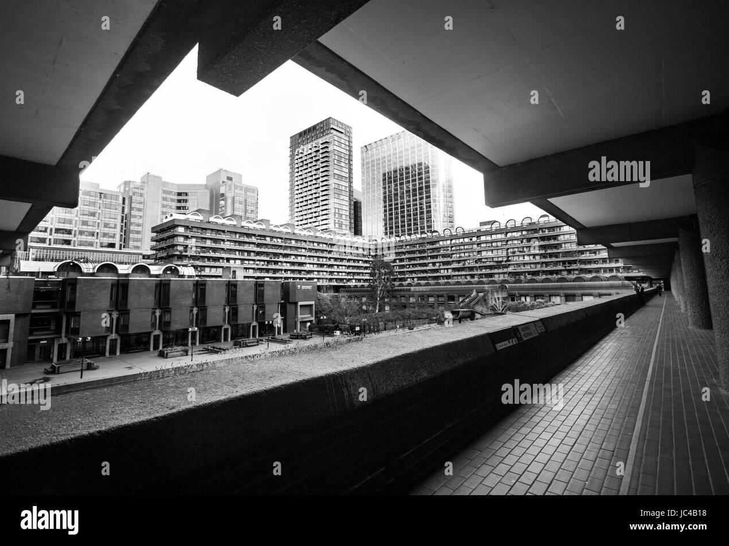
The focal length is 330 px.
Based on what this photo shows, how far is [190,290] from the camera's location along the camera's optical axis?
41.8 m

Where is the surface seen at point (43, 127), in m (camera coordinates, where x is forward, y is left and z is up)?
(5.59, 5.54, 2.51)

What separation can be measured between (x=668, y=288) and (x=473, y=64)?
311 feet

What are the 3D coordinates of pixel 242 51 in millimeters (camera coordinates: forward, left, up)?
(2843, 1066, 1934)

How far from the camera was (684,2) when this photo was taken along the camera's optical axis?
3.44 metres

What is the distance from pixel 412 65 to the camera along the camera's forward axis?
4.45 m

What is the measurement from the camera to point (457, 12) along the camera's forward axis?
3602 millimetres

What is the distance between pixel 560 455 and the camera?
11.8ft

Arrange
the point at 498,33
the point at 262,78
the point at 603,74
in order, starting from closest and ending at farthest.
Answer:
the point at 262,78 < the point at 498,33 < the point at 603,74

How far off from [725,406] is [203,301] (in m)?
47.0

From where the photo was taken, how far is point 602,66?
4.45 metres

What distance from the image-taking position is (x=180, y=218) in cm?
7395

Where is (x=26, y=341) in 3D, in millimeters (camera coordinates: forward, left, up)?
(30880, 32246, -6538)

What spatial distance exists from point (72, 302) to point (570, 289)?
73.1m

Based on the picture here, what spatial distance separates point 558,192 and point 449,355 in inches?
215

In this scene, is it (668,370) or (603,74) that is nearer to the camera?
(603,74)

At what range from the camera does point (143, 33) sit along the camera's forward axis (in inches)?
145

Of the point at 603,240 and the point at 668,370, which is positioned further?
the point at 603,240

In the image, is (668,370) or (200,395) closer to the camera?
(200,395)

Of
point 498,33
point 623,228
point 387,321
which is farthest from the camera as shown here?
point 387,321

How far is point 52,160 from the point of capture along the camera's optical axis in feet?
22.3
